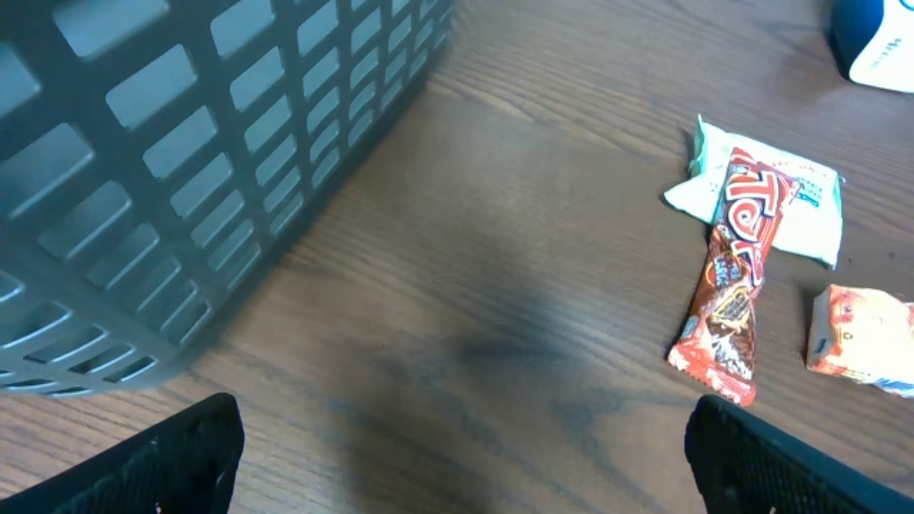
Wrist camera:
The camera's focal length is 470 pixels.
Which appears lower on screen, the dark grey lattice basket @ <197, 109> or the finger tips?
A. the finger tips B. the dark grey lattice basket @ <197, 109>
A

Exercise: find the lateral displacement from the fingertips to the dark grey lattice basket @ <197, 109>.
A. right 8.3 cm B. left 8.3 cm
B

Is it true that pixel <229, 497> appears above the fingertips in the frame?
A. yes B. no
B

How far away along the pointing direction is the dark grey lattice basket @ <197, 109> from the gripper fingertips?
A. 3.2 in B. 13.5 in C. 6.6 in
A

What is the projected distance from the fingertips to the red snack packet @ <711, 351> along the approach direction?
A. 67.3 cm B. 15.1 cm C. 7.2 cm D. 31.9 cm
B

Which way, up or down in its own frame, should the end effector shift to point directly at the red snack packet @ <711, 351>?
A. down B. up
A

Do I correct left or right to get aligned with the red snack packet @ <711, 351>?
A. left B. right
B

